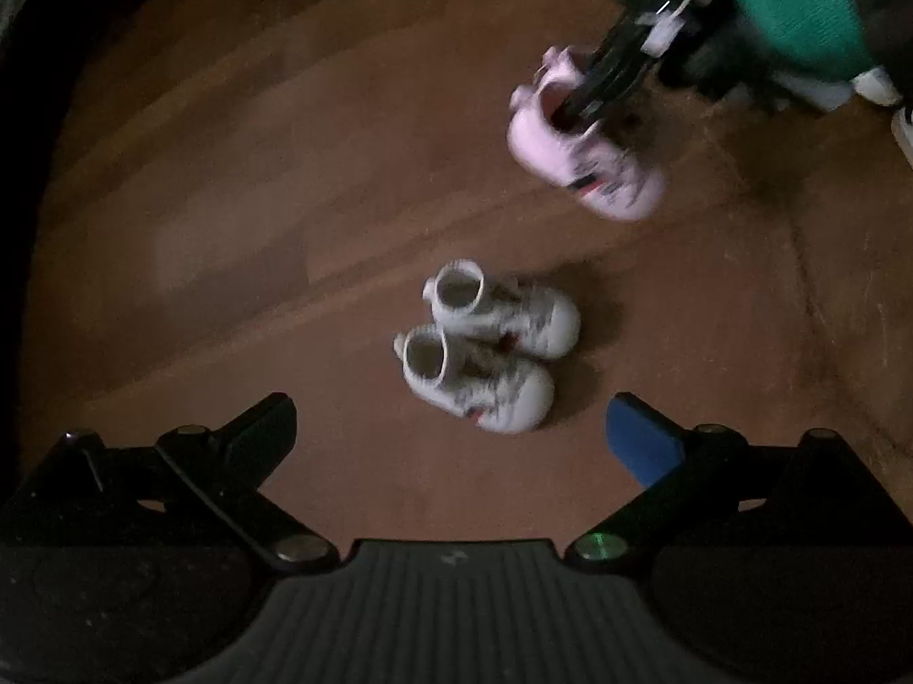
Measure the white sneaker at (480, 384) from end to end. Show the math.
Actual span ≈ 13.9 cm
Edges: (396, 353), (547, 410)
Span in pixels = √((547 − 396)² + (410 − 353)²) = 161 px
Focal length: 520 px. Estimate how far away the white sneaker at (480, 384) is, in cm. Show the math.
Distance = focal length × actual span / span in pixels = 520 × 13.9 / 161 = 44.9 cm
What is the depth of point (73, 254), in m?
0.71
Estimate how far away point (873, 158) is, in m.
0.43
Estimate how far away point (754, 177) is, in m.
0.47
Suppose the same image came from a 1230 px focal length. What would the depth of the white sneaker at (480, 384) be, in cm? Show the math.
Distance = focal length × actual span / span in pixels = 1230 × 13.9 / 161 = 106.2 cm
